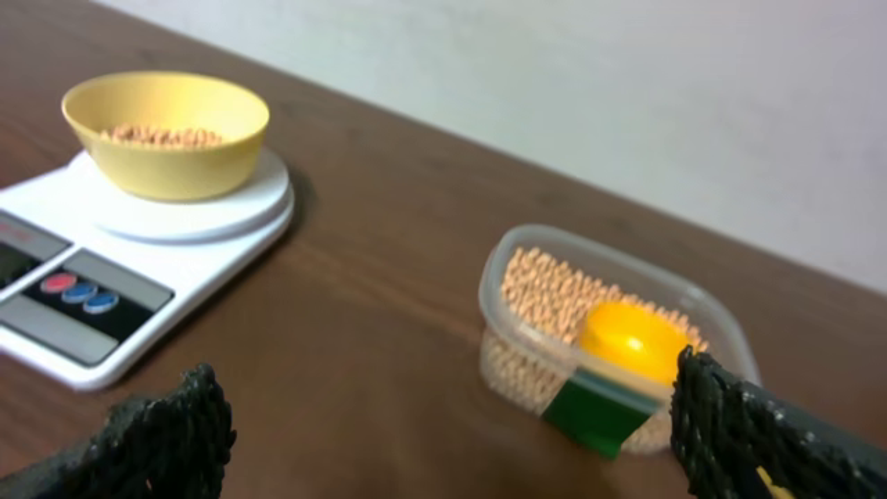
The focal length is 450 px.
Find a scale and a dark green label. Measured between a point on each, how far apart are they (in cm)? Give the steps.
Scale: pixel (115, 258), depth ≈ 26.6 cm
Dark green label: pixel (599, 409), depth ≈ 24.4 cm
Difference across the image ≈ 29.3 cm
Depth difference = 26.6 − 24.4 = 2.2 cm
Total distance = √(difference across the image² + depth difference²) = √(29.3² + 2.2²) = 29.4 cm
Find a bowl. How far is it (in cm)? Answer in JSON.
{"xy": [171, 101], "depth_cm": 33.5}
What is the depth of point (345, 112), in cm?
57.8
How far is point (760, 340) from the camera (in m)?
0.398
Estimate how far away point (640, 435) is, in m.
0.253
